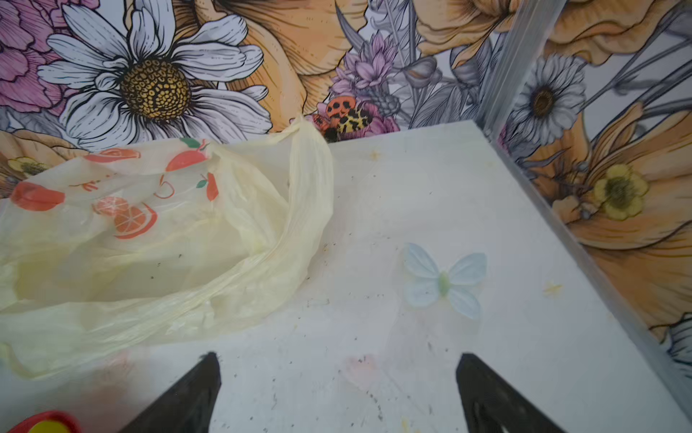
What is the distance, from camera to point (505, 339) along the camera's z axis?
263mm

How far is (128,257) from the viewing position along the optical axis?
366 millimetres

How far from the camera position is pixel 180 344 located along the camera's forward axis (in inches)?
11.45

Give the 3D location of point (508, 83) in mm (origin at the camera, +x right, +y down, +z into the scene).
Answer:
(295, -238, 422)

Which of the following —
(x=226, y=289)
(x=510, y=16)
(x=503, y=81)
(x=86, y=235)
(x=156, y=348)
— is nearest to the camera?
(x=226, y=289)

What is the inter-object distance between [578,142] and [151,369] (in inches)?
24.27

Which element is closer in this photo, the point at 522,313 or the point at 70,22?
the point at 522,313

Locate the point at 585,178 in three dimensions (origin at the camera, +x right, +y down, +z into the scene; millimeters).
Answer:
(346, -67, 340)

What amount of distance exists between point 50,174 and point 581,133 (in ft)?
2.21

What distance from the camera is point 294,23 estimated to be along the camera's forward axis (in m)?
0.33

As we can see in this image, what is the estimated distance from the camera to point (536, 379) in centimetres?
24.1

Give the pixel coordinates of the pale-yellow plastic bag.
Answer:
(131,243)

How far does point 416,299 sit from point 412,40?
1.174 ft

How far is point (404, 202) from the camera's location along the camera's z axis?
1.216ft

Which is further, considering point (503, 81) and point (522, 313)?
point (503, 81)

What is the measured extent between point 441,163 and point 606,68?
0.21 meters

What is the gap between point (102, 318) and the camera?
207mm

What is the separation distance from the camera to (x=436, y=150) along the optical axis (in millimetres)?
426
